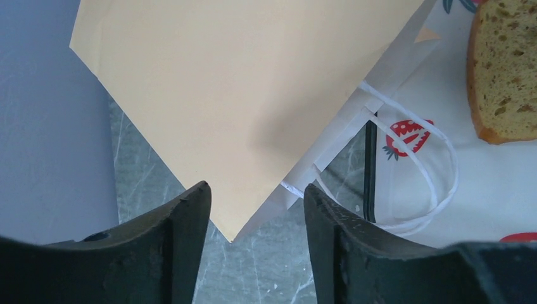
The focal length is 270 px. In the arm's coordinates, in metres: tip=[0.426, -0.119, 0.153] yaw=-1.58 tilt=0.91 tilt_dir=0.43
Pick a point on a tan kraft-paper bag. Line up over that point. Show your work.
Tan kraft-paper bag: at (230, 75)
Spot straight below the gripper: (278, 178)
Offset right in the picture ≈ -0.035 m
Offset up in the picture ≈ 0.066 m
Picture right, in the arm's axes = (cos(yaw), sin(yaw)) = (cos(-1.58), sin(-1.58)) = (-0.009, -1.000)
Picture up, in the arm's axes = (-sin(yaw), cos(yaw)) = (1.000, -0.009)
Move = offset right × picture right + offset up × picture up = -0.035 × (-0.009, -1.000) + 0.066 × (1.000, -0.009) = (0.066, 0.034) m
Target = tip + move = (0.426, -0.119) + (0.066, 0.034) = (0.492, -0.085) m
Length of the move = √(0.066² + 0.034²) = 0.074 m
Lined up before the move (within 0.02 m)? 0.074 ≥ 0.02, so no
